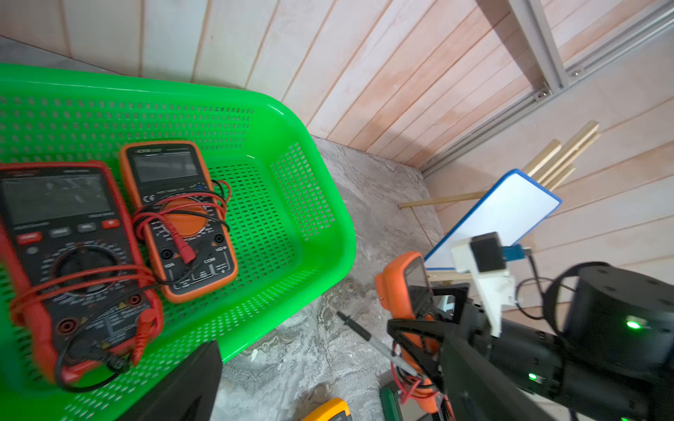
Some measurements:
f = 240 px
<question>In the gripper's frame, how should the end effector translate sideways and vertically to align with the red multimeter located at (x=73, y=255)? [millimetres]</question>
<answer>left by 205 mm and down by 23 mm</answer>
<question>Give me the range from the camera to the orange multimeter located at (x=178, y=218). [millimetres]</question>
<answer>approx. 250 mm</answer>
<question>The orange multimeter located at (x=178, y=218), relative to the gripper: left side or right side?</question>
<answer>left</answer>
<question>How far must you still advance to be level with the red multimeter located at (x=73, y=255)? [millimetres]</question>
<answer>approx. 92 mm</answer>
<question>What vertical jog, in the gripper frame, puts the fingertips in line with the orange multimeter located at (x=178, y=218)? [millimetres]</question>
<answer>down by 28 mm</answer>
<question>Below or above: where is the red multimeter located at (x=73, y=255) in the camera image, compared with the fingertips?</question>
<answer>above</answer>
